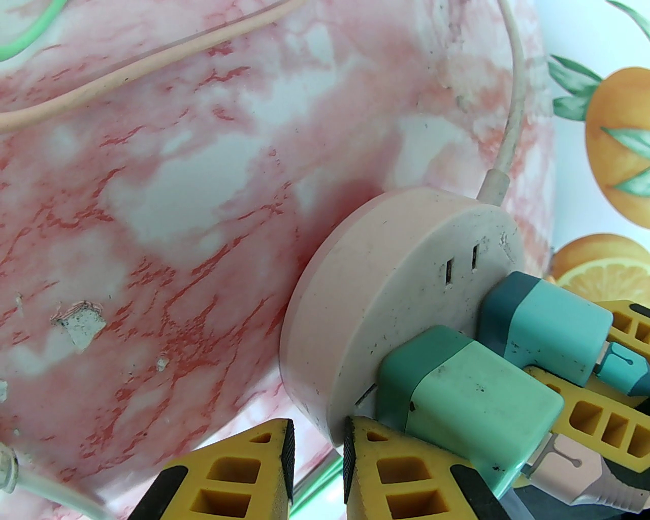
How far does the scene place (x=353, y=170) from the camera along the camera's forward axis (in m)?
0.11

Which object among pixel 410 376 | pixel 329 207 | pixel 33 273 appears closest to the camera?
pixel 33 273

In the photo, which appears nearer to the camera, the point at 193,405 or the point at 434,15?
the point at 193,405

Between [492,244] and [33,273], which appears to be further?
[492,244]

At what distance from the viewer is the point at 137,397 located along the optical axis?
7.3 cm

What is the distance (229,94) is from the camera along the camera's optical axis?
0.240 ft

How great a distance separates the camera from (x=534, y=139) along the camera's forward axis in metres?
0.27

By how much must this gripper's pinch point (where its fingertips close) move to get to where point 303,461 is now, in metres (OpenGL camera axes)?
(0.000, -0.037, -0.032)

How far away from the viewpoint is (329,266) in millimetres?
89

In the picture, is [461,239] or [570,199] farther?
[570,199]

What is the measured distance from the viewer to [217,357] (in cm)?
8.8

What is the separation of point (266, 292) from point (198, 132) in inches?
1.84

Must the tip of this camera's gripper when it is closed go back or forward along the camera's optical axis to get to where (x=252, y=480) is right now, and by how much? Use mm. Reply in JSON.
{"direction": "back", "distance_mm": 22}

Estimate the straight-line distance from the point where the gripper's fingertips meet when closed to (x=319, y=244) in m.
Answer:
0.05

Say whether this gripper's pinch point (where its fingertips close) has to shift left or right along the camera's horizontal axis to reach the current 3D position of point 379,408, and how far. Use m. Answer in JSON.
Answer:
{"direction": "right", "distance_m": 0.023}

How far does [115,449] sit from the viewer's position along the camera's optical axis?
2.74 inches

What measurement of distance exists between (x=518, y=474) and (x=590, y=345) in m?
0.04

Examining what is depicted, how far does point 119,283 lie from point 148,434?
44 millimetres

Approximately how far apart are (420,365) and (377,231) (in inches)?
1.42

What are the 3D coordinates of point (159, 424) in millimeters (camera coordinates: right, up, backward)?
(-43, -45, -79)

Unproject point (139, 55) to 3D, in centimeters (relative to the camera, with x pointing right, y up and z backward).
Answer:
(-3.8, 4.4, -5.6)

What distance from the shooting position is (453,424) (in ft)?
0.22

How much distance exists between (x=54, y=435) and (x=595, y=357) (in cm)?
14.6

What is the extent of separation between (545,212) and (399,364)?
408 mm

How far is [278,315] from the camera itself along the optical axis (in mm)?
99

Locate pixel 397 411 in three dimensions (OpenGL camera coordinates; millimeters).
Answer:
(21, -39, -81)

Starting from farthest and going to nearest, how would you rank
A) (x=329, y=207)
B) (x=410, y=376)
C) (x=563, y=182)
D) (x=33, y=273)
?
(x=563, y=182), (x=329, y=207), (x=410, y=376), (x=33, y=273)
